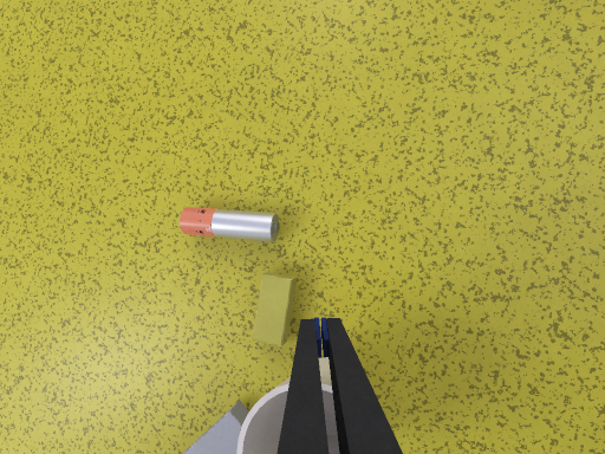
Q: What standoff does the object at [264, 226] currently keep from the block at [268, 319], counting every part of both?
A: ~2.2cm
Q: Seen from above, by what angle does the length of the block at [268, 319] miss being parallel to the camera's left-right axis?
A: ~81 degrees
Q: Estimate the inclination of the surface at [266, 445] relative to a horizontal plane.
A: ~81 degrees
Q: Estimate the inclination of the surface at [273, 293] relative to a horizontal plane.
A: ~0 degrees
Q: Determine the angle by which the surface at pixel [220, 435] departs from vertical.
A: ~90 degrees
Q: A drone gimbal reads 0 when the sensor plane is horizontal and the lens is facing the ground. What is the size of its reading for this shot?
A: ~13 degrees
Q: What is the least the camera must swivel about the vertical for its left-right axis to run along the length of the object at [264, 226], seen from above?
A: ~5 degrees
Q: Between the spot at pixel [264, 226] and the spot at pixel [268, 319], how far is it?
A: ~6.4cm
